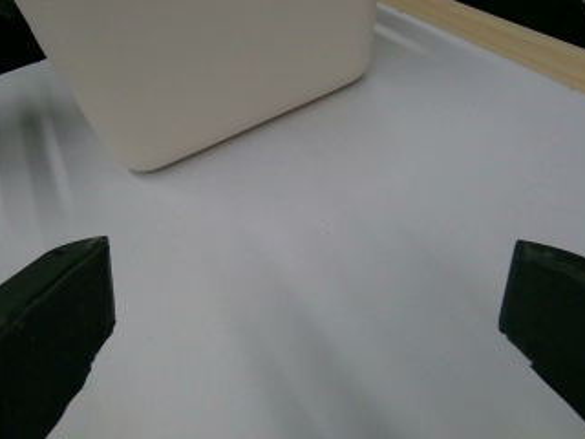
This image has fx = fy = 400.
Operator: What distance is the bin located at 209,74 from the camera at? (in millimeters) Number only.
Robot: 270
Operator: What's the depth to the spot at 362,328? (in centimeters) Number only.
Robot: 21.4
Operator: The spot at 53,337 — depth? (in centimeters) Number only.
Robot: 6.6
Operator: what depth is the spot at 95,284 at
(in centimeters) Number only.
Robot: 8.0
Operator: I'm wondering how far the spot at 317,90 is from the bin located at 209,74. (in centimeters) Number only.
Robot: 10.2
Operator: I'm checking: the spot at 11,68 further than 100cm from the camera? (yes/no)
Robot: No.
